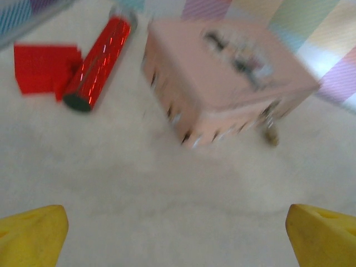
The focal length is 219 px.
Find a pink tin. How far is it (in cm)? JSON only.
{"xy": [222, 83], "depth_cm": 27.7}
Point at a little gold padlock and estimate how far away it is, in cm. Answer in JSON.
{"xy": [271, 133], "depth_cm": 34.9}
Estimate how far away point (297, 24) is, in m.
0.43
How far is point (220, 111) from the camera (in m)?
0.25
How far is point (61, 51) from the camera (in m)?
0.30
